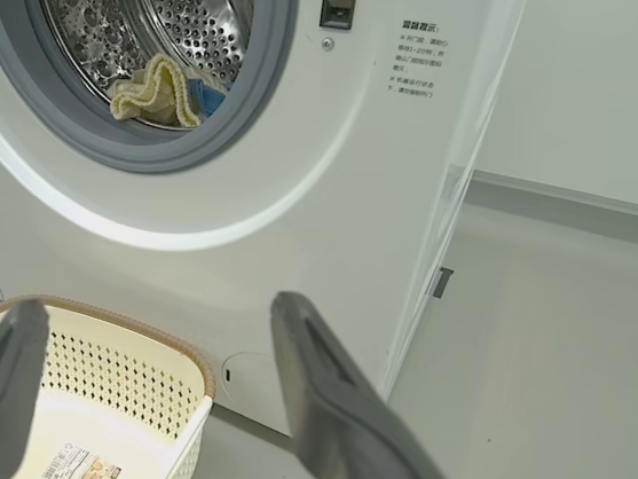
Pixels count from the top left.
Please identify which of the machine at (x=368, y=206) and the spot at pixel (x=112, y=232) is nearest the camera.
machine at (x=368, y=206)
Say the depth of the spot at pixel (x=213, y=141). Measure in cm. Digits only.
49.1
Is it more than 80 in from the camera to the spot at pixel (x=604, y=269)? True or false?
False.
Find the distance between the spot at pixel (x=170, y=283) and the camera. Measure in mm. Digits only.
585
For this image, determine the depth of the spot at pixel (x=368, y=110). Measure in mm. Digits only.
417
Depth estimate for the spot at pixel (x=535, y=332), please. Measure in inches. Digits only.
35.6
